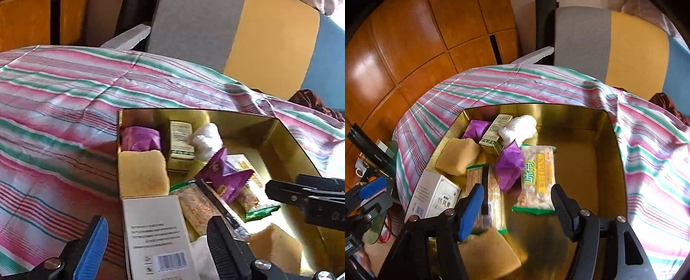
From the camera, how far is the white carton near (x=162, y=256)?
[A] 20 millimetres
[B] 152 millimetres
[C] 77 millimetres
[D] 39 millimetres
B
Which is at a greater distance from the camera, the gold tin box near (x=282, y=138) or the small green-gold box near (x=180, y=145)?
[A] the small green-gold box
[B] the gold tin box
B
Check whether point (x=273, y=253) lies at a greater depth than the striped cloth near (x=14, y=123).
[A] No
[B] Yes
A
